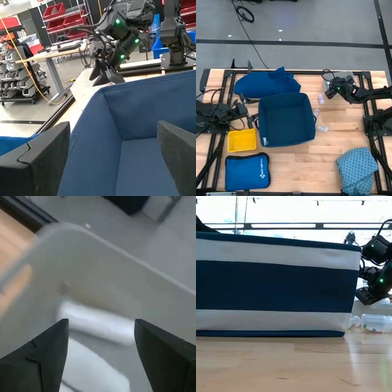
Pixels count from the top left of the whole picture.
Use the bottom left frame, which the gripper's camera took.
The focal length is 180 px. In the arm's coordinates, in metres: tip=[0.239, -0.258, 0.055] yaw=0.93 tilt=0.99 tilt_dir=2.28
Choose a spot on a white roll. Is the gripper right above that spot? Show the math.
White roll: pixel (94, 324)
Spot straight below the gripper: (76, 353)
Error right in the image ~ 0.016 m
Error up in the image ~ 0.030 m
Image right, in the arm's axes = (cos(yaw), sin(yaw)) = (cos(0.93), sin(0.93)) = (0.598, 0.802)
Image up, in the arm's axes = (-sin(yaw), cos(yaw)) = (-0.802, 0.598)
Move = error right * image right + error up * image up = 0.016 * (0.598, 0.802) + 0.030 * (-0.802, 0.598) = (-0.014, 0.031) m
Target = tip + move = (0.239, -0.258) + (-0.014, 0.031) = (0.225, -0.227) m
Length of the move = sqrt((-0.014)**2 + 0.031**2) = 0.034 m
Lined up (within 0.02 m)? 0.034 >= 0.02, so no
